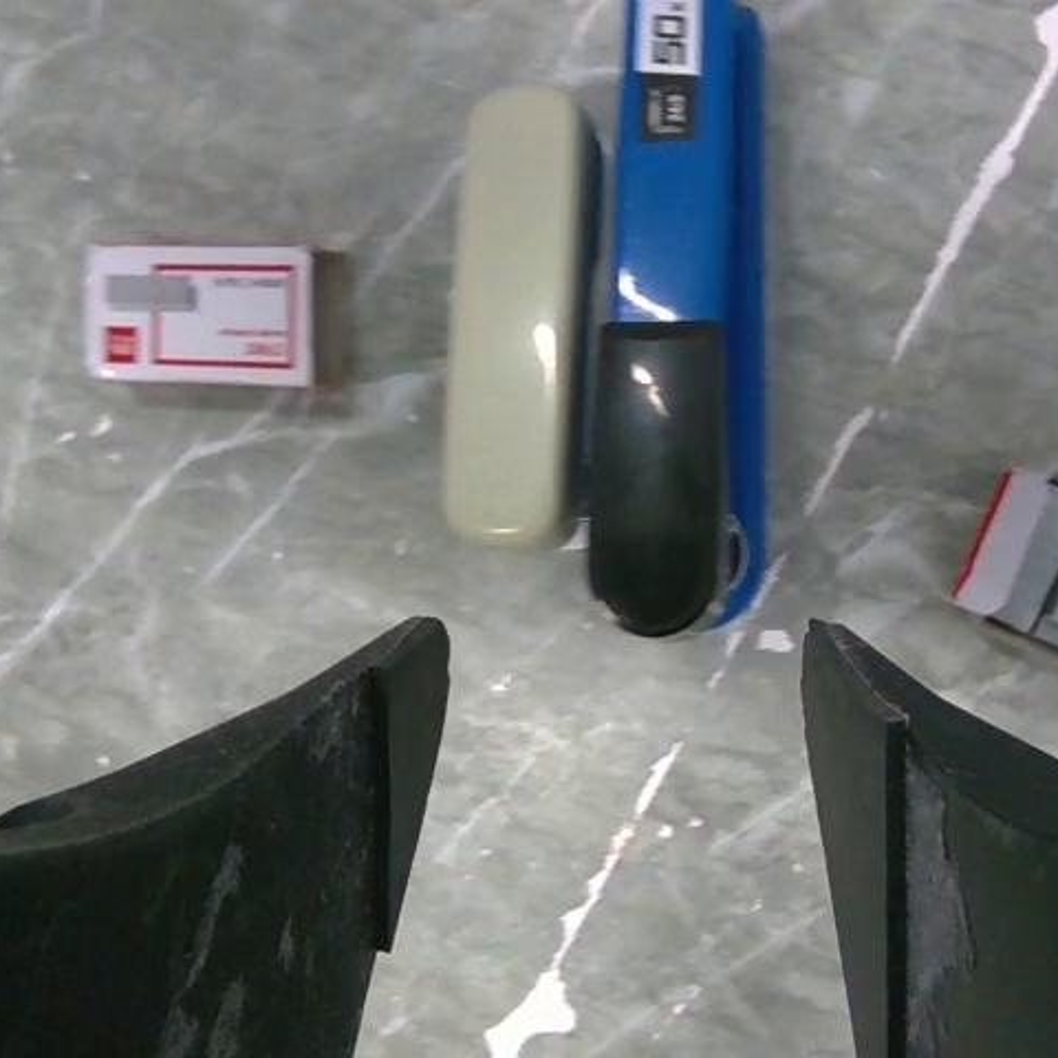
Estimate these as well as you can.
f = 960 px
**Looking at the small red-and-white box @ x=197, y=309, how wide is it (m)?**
About 0.036m

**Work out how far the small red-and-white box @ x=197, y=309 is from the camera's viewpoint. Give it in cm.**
About 25.4cm

